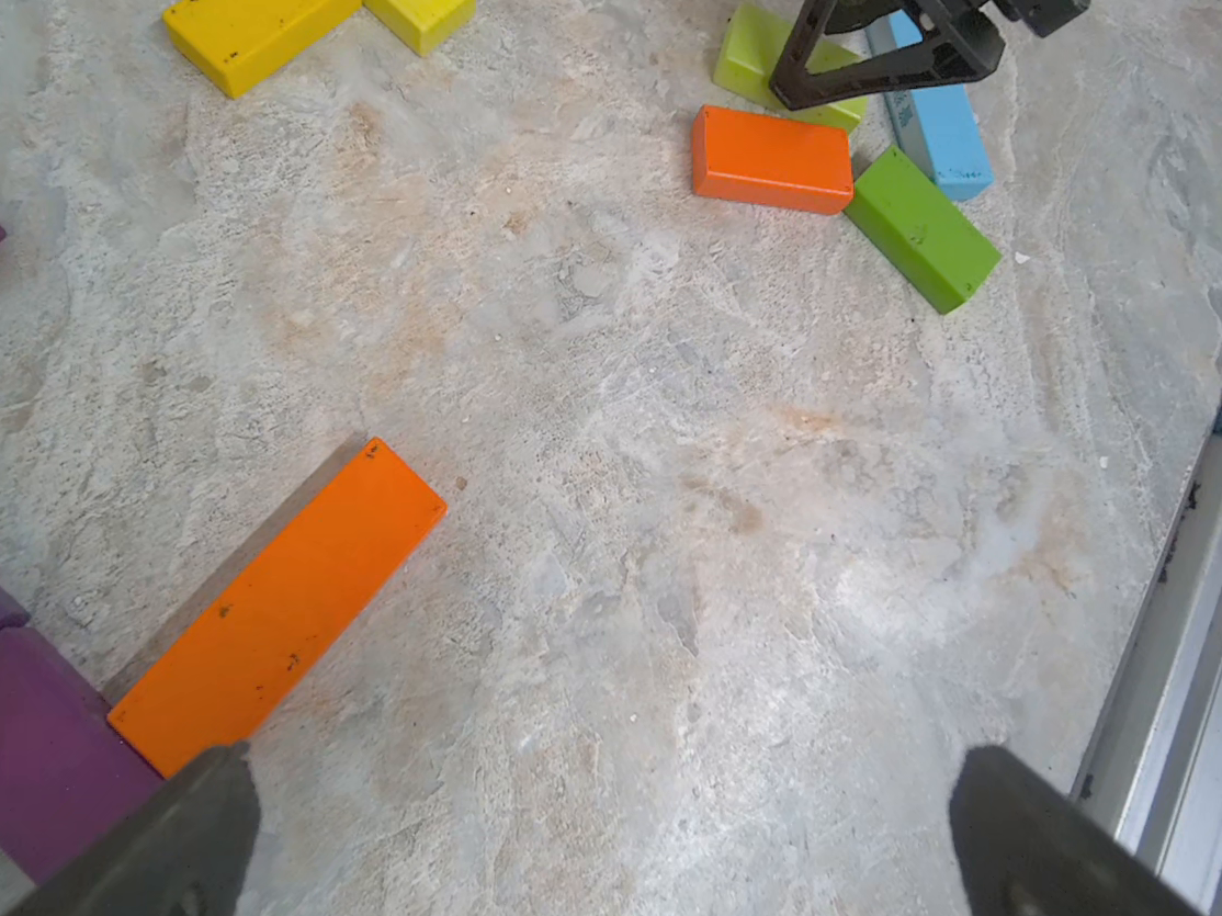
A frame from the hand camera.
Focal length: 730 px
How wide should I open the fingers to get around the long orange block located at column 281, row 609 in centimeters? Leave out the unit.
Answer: 2.9
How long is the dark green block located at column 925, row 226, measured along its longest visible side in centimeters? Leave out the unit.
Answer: 5.9
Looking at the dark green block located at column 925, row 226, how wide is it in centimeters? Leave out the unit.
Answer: 3.3
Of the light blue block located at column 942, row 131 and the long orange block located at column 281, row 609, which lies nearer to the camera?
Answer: long orange block
